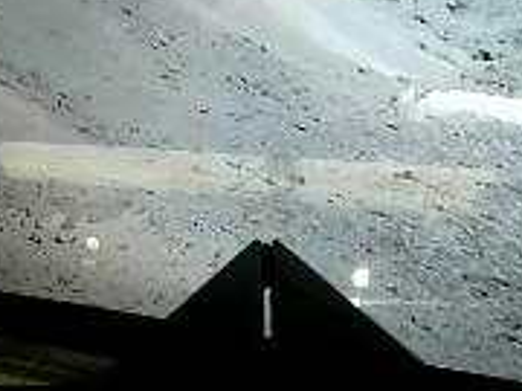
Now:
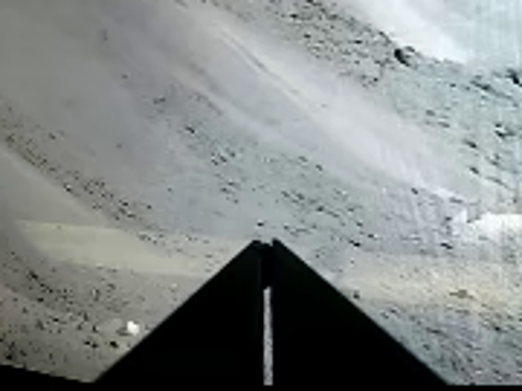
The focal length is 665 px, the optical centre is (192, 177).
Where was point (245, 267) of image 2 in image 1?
on the gripper
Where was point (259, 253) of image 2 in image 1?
on the gripper
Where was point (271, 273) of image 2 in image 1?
on the gripper
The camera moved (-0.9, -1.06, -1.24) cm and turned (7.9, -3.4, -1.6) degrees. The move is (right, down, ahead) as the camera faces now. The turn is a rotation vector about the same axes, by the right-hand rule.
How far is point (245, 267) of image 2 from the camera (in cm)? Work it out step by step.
Same point in image 1: it moves with the camera, so can't triangulate
Estimated depth ~ 14.6 cm
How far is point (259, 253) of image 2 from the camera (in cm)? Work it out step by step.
Same point in image 1: it moves with the camera, so can't triangulate
Estimated depth ~ 15.6 cm
